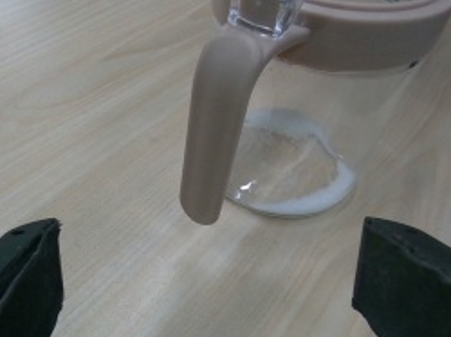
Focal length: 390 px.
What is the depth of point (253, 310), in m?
0.153
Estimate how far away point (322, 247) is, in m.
0.173
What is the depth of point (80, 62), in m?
0.261
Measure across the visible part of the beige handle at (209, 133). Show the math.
Actual size ≈ 6.0 cm
Edge pixels: (180, 194), (259, 35)
Apparent size = √((259 - 180)² + (194 - 35)²) = 178 px
